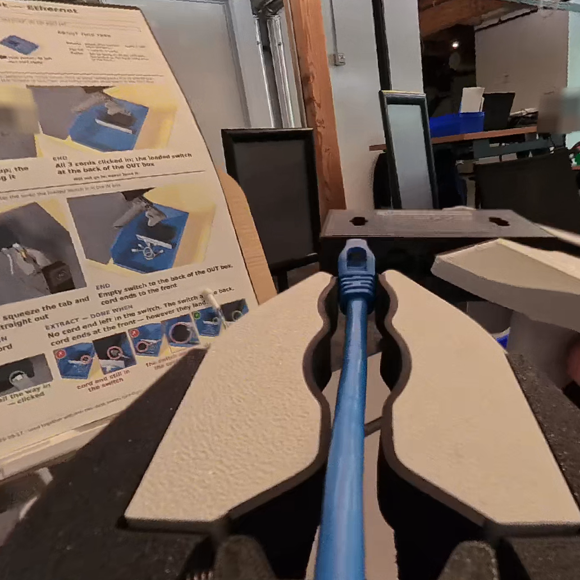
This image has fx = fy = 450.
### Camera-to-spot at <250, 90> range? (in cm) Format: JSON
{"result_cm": 427.6}

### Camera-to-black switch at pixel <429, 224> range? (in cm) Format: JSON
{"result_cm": 16.5}

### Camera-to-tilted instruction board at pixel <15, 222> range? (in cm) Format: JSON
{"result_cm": 41.9}

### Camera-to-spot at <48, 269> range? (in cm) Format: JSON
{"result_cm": 42.0}

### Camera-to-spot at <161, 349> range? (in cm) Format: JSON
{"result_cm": 43.9}

